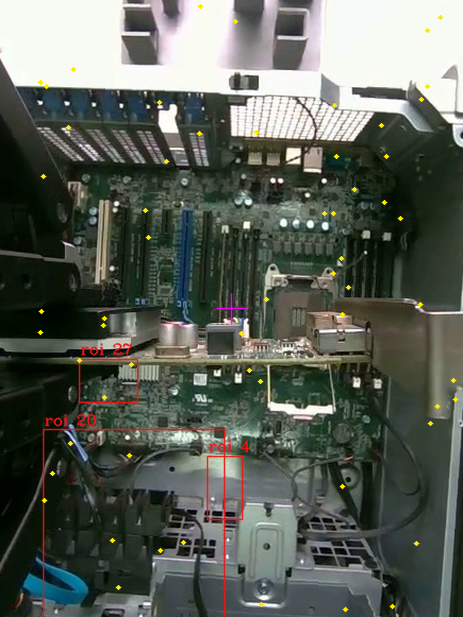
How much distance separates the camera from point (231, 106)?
Looks like 12.5 inches.
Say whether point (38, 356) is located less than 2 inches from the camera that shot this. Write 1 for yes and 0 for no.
0
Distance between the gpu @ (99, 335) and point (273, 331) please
About 12.4 inches.
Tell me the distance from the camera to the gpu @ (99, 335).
Depth: 4.5 inches.
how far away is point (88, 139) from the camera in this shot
Approximately 13.8 inches.
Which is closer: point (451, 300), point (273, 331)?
Point (451, 300), it seems.
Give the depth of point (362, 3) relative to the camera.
17.1 inches from the camera.
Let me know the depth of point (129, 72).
It's about 10.6 inches away.
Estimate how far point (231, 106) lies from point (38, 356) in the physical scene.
10.6 inches
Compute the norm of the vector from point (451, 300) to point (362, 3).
They're about 13.6 inches apart.
